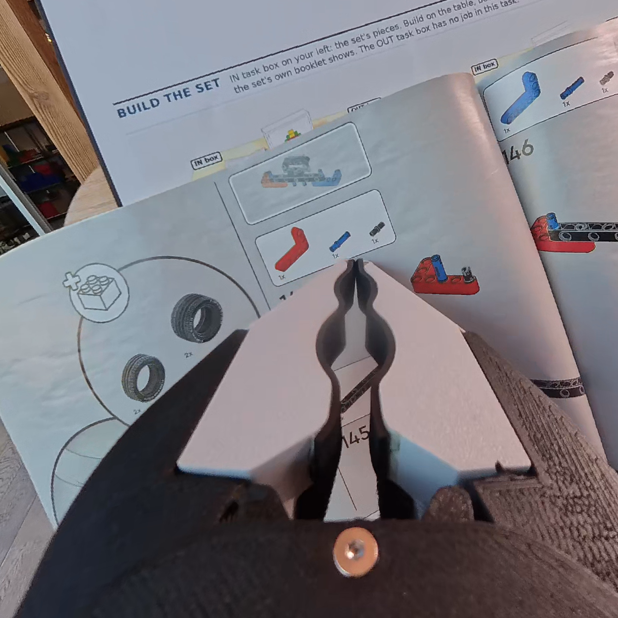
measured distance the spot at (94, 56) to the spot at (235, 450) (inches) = 7.0
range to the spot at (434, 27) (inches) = 6.2
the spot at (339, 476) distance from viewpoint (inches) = 6.6
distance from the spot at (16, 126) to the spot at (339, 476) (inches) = 255.7
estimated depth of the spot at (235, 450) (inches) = 2.8
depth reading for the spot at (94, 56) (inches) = 6.5
